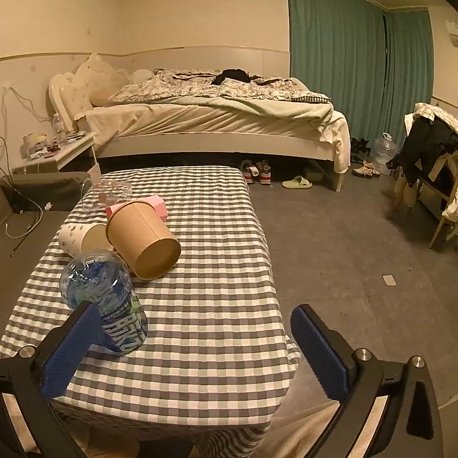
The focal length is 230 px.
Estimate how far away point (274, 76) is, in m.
2.230
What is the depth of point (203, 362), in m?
0.227
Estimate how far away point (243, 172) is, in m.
1.593
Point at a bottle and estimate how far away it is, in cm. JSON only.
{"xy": [58, 124], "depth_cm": 105.0}
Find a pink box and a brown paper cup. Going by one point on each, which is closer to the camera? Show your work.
Pink box: at (160, 201), depth ~ 39.6 cm
Brown paper cup: at (135, 230), depth ~ 29.6 cm
Compare the depths: 29.6 < 39.6
Closer: brown paper cup
